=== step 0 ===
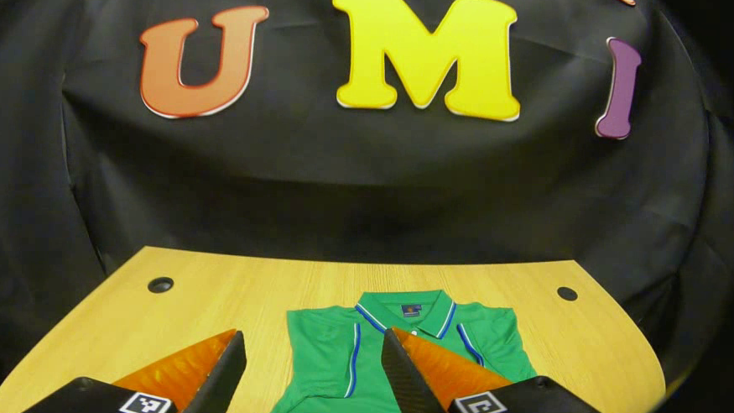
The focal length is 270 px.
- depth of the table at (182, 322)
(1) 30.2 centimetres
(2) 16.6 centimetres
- 1
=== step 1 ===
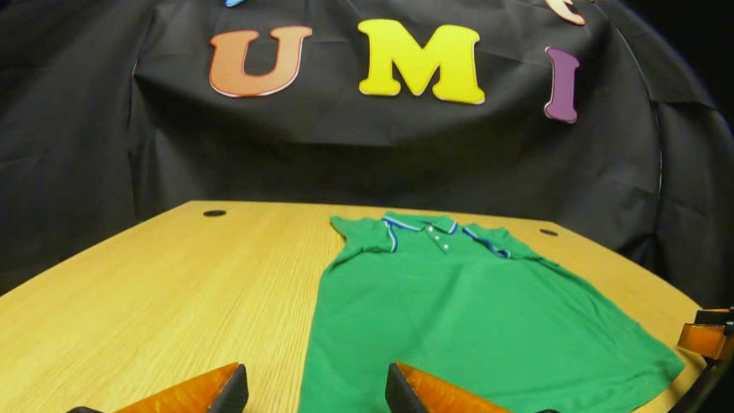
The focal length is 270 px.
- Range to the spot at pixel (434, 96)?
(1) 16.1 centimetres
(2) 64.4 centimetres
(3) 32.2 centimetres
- 2
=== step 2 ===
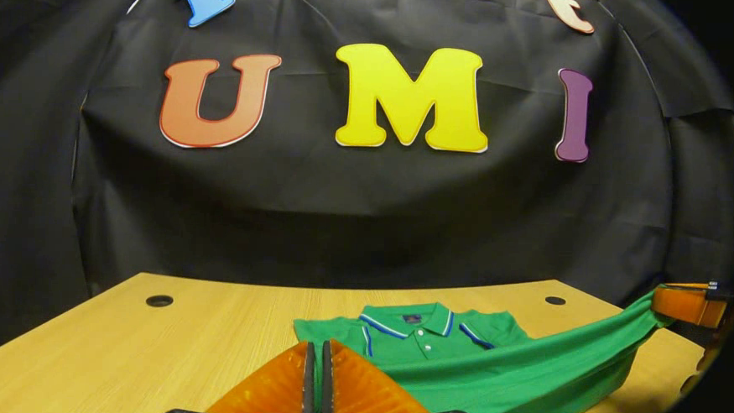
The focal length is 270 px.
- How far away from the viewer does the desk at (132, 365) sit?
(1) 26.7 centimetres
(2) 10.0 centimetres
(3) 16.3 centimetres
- 3
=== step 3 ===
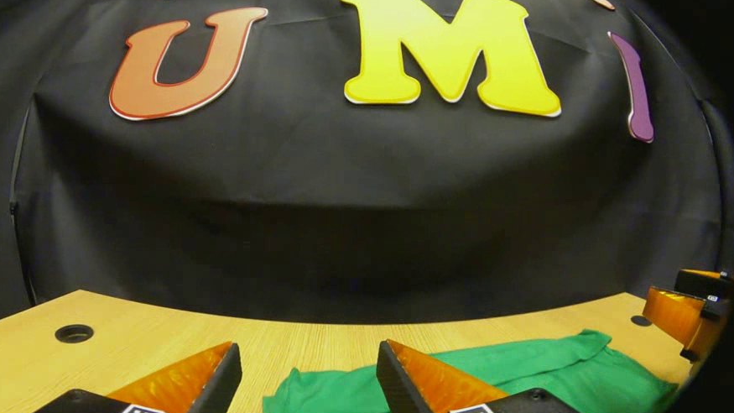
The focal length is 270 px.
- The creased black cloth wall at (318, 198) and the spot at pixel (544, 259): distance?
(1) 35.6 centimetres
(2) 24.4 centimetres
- 1
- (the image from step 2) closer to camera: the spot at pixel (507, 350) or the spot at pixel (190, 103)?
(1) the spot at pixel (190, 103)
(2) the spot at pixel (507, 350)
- 2
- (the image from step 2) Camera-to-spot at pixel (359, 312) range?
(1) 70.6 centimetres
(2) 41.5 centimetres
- 2
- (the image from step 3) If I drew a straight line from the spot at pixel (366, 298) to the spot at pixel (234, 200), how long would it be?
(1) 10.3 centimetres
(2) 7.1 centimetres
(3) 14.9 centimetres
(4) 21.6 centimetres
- 4
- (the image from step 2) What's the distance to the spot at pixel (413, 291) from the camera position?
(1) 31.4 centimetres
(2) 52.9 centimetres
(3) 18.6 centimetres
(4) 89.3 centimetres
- 2
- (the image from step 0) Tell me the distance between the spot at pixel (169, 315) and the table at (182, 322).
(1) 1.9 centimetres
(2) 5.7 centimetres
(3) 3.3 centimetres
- 3
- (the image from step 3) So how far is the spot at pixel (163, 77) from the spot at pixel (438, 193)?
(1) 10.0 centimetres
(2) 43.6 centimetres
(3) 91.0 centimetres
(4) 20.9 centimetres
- 2
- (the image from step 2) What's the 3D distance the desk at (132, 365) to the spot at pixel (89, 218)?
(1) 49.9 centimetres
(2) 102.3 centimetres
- 1
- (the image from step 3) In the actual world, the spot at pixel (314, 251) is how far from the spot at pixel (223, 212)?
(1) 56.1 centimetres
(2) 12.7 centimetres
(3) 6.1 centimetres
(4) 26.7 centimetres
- 2
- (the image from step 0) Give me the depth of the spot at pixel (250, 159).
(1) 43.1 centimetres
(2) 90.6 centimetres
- 1
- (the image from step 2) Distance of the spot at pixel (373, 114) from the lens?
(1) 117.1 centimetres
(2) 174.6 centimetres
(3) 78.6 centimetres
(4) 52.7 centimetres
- 4
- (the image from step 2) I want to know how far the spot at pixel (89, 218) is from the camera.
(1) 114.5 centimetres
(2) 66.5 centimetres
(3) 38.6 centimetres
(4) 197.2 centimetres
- 3
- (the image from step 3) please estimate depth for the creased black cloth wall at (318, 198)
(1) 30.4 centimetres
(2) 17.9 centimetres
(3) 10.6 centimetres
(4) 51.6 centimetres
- 1
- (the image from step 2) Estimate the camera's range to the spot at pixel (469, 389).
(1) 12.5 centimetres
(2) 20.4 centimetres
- 2
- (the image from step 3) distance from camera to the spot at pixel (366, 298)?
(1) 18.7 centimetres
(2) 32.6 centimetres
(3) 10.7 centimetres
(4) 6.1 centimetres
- 2
